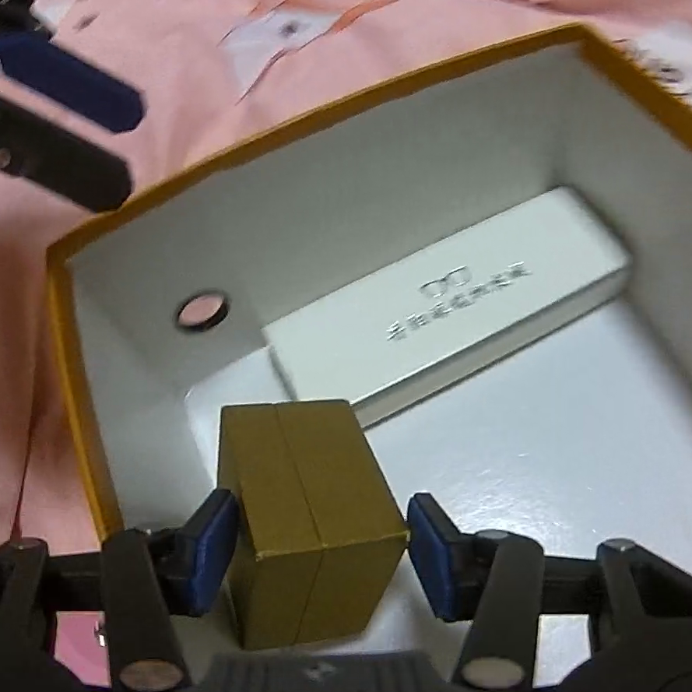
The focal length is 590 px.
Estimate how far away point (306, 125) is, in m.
0.183
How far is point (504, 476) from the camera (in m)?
0.231
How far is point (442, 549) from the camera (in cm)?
10.8
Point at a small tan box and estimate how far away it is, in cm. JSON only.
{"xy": [323, 534], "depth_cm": 13.2}
